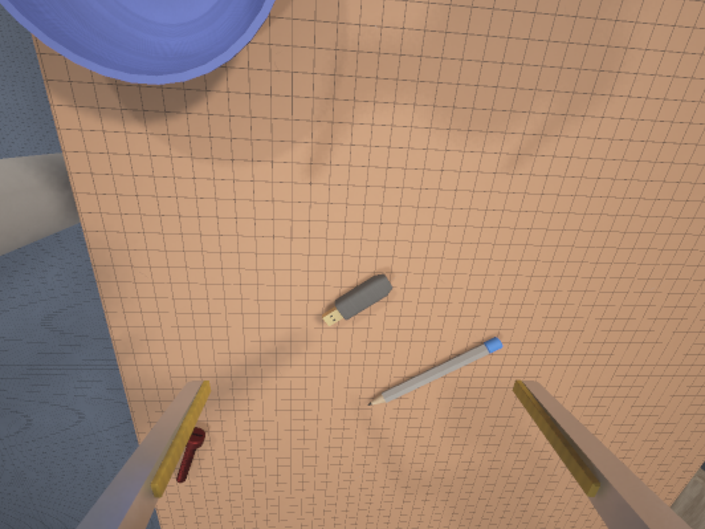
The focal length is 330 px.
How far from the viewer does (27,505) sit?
115.8 centimetres

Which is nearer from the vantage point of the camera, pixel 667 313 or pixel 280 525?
pixel 667 313

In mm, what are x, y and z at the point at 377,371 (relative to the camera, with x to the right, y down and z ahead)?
(17, 82, 251)

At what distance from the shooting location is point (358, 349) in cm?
24.1

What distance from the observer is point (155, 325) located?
0.213 m

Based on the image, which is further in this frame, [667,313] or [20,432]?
[20,432]

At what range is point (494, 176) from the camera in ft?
0.681

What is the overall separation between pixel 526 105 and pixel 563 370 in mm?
202

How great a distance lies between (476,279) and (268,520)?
0.968 ft

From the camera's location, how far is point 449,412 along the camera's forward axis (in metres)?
0.276

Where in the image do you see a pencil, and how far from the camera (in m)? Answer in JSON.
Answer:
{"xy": [437, 371], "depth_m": 0.248}

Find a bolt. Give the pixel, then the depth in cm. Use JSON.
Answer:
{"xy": [191, 447], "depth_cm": 23.7}

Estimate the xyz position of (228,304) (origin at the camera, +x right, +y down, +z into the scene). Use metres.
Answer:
(-0.083, 0.027, 0.215)

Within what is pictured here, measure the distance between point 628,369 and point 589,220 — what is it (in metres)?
0.144

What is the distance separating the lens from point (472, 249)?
223mm

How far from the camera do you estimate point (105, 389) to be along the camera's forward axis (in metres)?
1.013

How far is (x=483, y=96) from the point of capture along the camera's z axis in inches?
7.48

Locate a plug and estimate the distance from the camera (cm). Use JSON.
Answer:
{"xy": [358, 298], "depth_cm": 21.3}

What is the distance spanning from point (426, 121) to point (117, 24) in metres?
0.153

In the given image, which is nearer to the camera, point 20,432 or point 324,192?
point 324,192
